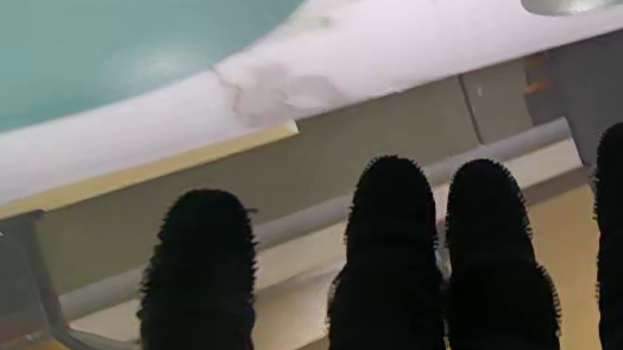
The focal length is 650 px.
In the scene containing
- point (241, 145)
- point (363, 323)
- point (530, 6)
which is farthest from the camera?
point (241, 145)

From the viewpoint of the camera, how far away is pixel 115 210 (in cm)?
53.1

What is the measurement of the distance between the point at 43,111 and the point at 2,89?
0.69 inches

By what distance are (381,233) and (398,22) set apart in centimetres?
20.2

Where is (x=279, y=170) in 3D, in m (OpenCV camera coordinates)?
(-0.021, -0.004, 0.537)

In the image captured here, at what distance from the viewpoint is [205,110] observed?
0.373 meters

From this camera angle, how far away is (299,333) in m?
0.529

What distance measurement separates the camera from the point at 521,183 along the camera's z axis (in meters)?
0.545

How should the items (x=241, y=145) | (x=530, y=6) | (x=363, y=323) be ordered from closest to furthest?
1. (x=363, y=323)
2. (x=530, y=6)
3. (x=241, y=145)

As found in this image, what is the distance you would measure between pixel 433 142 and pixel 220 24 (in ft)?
1.171

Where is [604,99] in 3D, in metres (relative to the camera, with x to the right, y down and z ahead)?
(0.267, -0.068, 0.554)

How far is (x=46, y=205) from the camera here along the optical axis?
50.5 cm

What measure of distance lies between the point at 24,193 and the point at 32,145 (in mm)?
100

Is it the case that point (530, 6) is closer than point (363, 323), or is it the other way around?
point (363, 323)

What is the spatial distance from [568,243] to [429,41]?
0.931ft

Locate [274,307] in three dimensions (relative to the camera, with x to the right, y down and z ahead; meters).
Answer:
(-0.024, 0.101, 0.531)

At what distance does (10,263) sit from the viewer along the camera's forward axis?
0.525m

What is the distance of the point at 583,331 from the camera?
54.3 centimetres

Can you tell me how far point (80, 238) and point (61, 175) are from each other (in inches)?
4.40

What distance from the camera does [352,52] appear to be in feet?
1.108

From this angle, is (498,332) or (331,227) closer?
(498,332)

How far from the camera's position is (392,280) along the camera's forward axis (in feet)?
0.384

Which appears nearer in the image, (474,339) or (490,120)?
(474,339)
